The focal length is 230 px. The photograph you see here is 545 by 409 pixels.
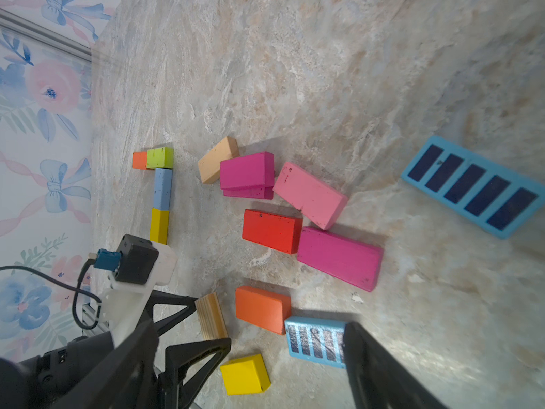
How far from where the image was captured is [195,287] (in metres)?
0.313

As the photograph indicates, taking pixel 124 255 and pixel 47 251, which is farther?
pixel 47 251

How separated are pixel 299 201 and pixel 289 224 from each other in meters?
0.022

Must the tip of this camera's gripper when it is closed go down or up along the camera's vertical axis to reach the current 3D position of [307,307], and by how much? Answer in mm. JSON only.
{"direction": "down", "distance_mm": 37}

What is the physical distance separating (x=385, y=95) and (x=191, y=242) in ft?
0.909

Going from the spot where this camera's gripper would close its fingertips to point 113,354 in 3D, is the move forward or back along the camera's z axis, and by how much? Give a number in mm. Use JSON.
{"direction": "back", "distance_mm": 24}

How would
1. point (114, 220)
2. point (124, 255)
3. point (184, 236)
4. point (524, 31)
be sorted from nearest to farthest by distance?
point (524, 31) < point (124, 255) < point (184, 236) < point (114, 220)

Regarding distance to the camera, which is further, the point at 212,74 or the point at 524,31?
the point at 212,74

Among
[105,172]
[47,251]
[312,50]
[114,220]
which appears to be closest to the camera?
[312,50]

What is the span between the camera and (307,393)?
8.30 inches

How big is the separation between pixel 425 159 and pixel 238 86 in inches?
8.22

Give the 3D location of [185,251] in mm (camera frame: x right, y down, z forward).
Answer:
(-131, 65, 329)

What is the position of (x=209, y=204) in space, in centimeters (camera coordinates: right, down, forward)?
(-8.5, 0.0, 29.8)

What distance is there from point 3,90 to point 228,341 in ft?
2.712

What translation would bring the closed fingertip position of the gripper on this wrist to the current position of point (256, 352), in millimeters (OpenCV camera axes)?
(-11, 98, 151)

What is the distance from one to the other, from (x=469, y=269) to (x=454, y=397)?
0.076m

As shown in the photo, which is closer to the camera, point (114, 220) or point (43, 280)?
point (114, 220)

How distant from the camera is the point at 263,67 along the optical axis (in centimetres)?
24.7

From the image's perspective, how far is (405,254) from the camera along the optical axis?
0.169 m

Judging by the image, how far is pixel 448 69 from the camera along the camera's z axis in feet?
0.517

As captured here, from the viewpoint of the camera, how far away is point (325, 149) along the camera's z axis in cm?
20.5

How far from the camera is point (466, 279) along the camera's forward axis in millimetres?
151

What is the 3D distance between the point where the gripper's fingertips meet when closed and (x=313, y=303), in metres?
0.126

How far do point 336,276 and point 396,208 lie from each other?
64 mm

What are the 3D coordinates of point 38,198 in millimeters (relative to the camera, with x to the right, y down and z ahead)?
(-648, -15, 579)

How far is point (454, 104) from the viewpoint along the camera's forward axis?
6.13 inches

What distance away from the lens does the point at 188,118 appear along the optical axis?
32.9 cm
